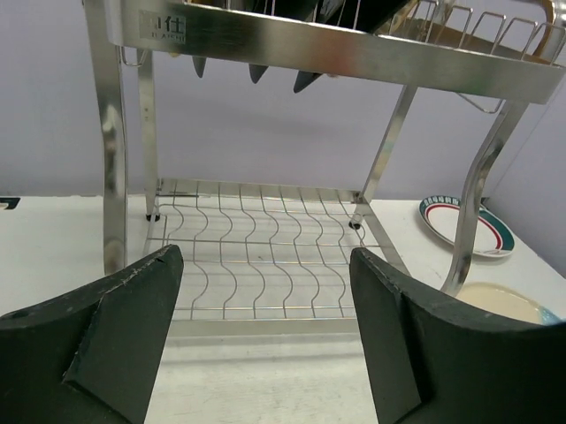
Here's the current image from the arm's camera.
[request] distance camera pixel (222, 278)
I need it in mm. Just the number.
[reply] 524
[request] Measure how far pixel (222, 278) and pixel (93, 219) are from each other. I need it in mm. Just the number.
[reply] 249
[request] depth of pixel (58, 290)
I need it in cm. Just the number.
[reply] 46.2
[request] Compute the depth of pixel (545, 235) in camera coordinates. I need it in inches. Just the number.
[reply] 29.6
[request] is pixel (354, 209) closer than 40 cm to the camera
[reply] no
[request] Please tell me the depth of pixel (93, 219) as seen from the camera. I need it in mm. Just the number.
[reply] 580
